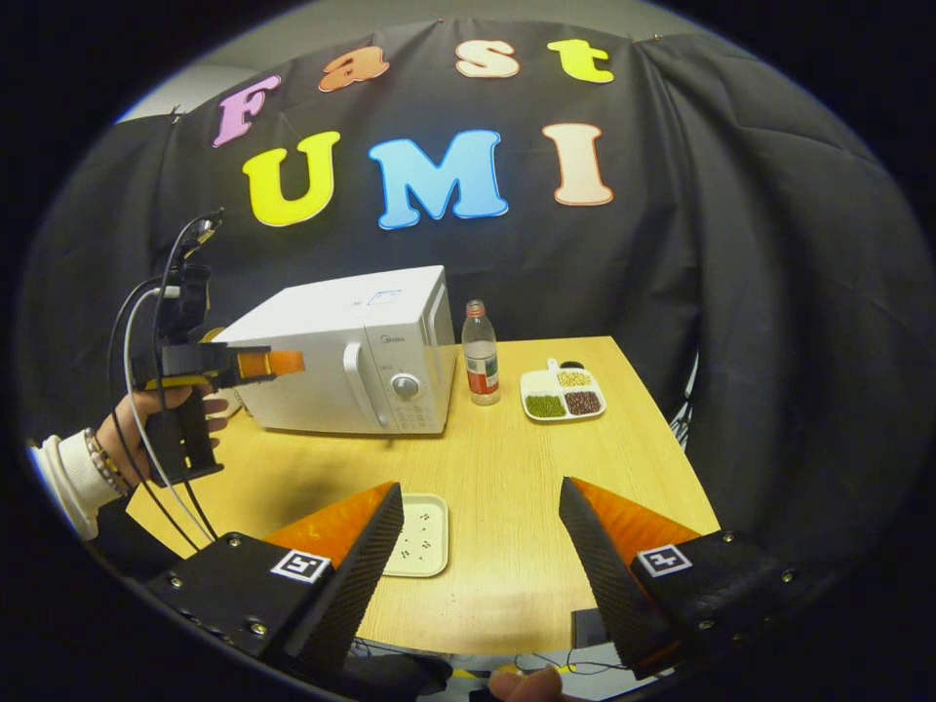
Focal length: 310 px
### Please work out how wide the divided dish is.
16.3 centimeters.

### Find the real distance, not the image one, between the pale wooden worktop at pixel (x=525, y=487) and the shut microwave at pixel (x=349, y=351).
34.0 centimeters.

### Which has the larger depth value, the divided dish or the shut microwave?
The divided dish.

